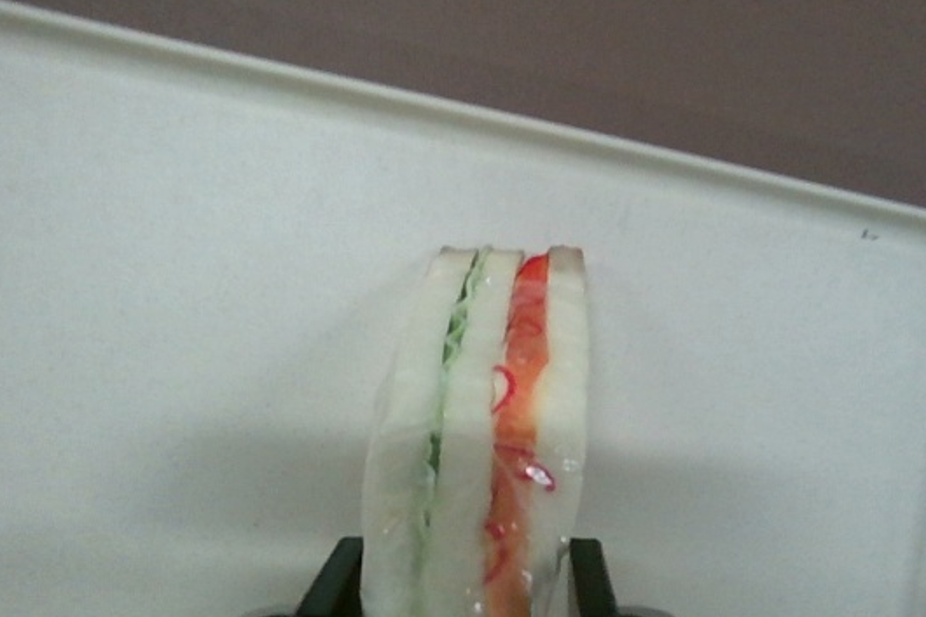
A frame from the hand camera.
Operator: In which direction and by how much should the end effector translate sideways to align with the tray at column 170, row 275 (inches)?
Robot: 3.7 in left
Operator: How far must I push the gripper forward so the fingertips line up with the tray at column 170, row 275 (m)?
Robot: 0.053 m
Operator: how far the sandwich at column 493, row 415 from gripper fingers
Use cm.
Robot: 4.3 cm
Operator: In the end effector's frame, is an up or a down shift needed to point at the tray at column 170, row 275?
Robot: up
